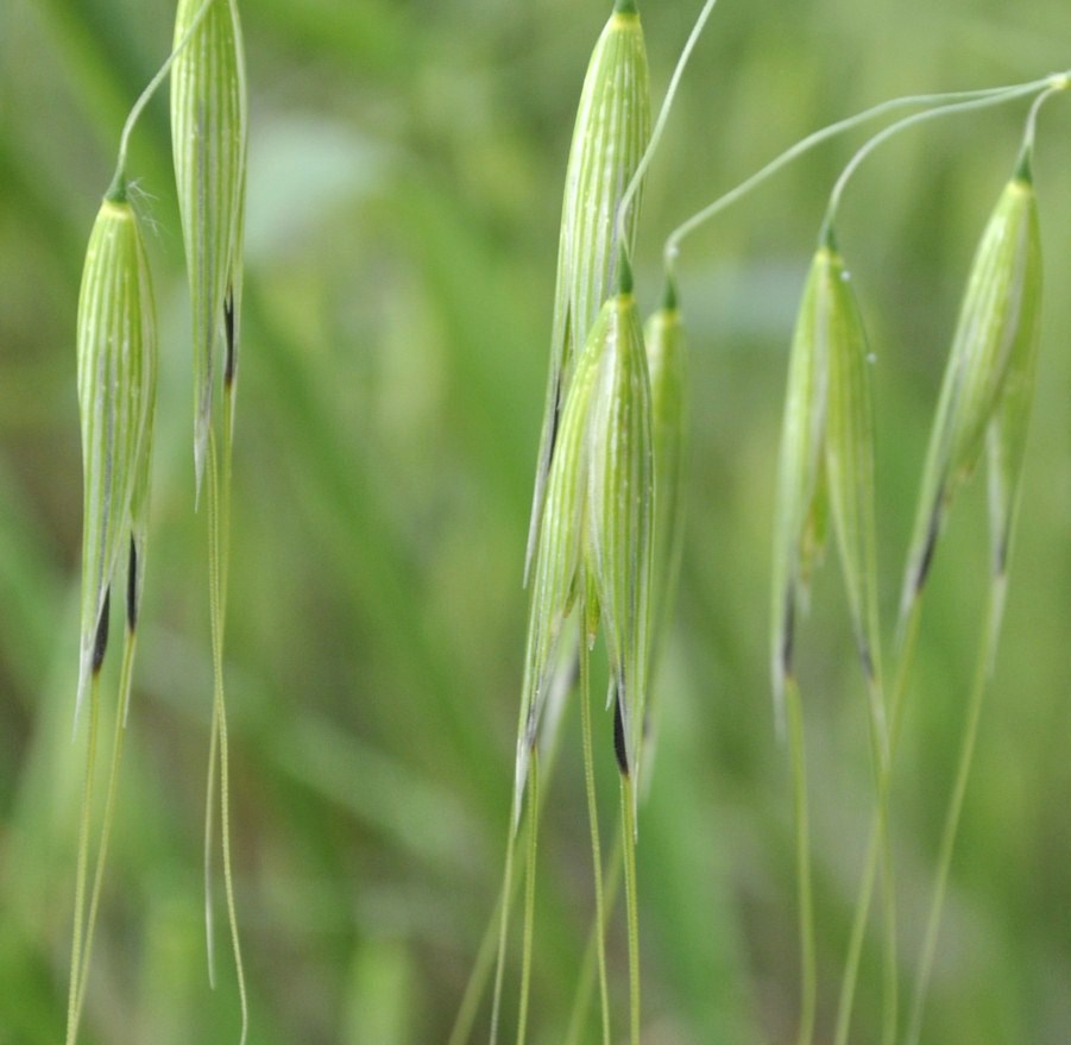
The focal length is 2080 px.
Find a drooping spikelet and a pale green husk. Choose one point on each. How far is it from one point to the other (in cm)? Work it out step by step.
Drooping spikelet: at (596, 528), depth ≈ 9.1 cm
Pale green husk: at (591, 214), depth ≈ 9.2 cm
Difference in the image plane ≈ 1.4 cm
Depth difference = 9.2 - 9.1 = 0.1 cm
Straight-line distance = sqrt(difference in the image plane^2 + depth difference^2) = sqrt(1.4^2 + 0.1^2) = 1.4 cm
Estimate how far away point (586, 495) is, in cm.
9.2
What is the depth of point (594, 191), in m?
0.092
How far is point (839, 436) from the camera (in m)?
0.107
